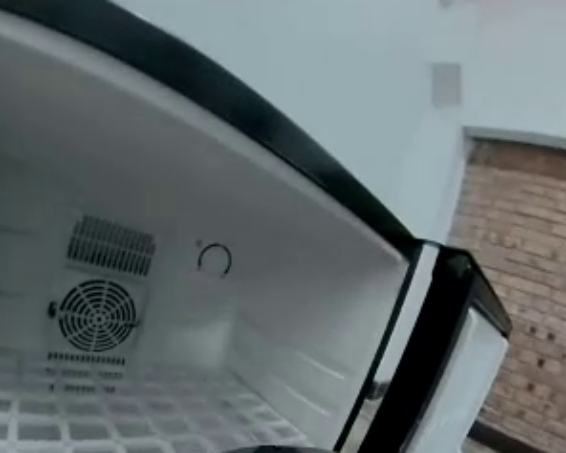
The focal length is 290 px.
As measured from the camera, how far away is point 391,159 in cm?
111.1

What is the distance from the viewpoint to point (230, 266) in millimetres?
369

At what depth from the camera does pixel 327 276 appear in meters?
0.292

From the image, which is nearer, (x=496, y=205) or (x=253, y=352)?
(x=253, y=352)

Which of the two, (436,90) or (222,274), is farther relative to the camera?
(436,90)

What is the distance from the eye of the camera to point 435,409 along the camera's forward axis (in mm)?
217

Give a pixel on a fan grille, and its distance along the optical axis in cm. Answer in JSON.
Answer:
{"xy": [98, 320], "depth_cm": 25.9}

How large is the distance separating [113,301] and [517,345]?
1.437 metres

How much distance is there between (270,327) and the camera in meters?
0.321

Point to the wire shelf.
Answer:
[41,423]

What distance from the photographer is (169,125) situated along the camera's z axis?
122 millimetres

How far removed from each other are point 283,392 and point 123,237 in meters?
0.241

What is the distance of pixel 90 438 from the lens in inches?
5.24

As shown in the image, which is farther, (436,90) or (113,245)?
(436,90)

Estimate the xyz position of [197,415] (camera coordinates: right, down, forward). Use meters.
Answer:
(-0.078, 0.167, 0.215)

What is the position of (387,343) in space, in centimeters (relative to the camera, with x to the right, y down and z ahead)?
(9.7, 10.2, 24.0)

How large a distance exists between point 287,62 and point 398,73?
62.9 cm

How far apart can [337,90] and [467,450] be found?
1.372 meters

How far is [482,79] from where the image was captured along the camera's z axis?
4.391 ft
